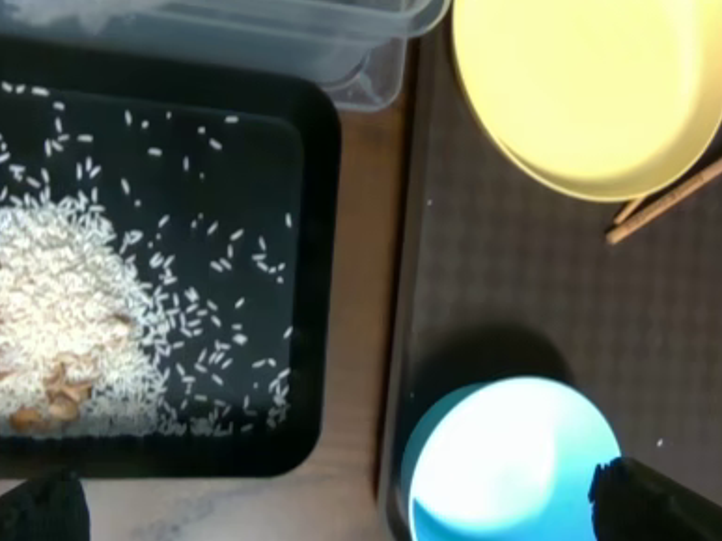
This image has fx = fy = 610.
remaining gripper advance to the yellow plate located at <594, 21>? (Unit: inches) 12.8 inches ahead.
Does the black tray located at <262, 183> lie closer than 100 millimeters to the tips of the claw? no
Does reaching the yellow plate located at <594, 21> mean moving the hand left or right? Looks like right.
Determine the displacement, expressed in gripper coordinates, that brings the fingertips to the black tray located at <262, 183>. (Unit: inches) Move the gripper 1.5 inches to the left, 0.8 inches down and 9.3 inches forward.
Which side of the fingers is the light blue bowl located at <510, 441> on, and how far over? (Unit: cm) About 10.0 centimeters to the right.
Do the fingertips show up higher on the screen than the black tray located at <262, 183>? No.
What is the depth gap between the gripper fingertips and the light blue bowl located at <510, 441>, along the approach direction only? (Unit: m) 0.199 meters along the approach axis.
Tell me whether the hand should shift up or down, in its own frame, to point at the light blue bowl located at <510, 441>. The gripper should go down.
